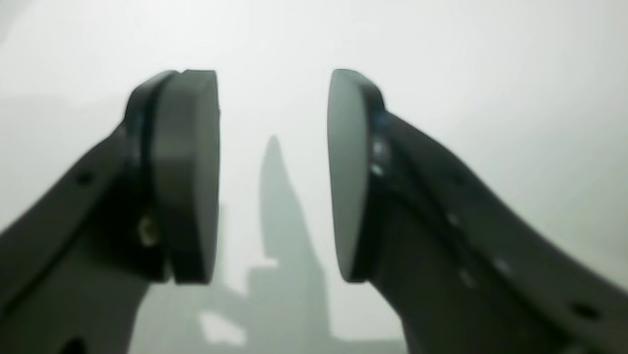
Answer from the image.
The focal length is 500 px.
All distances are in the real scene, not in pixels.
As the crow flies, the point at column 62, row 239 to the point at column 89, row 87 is 11.9 cm.
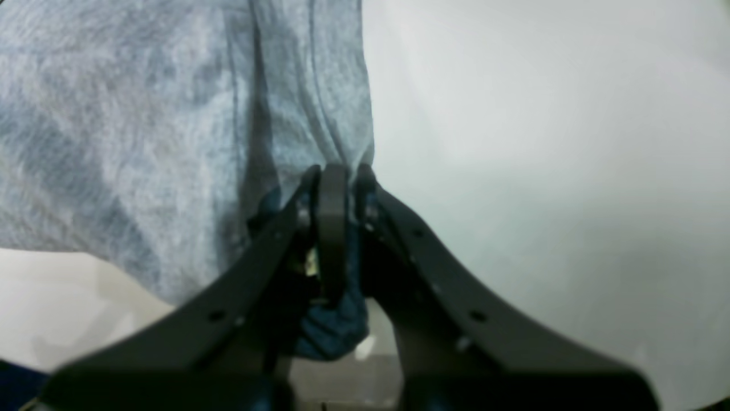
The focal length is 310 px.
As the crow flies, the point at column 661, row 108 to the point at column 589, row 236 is 5.2 cm.
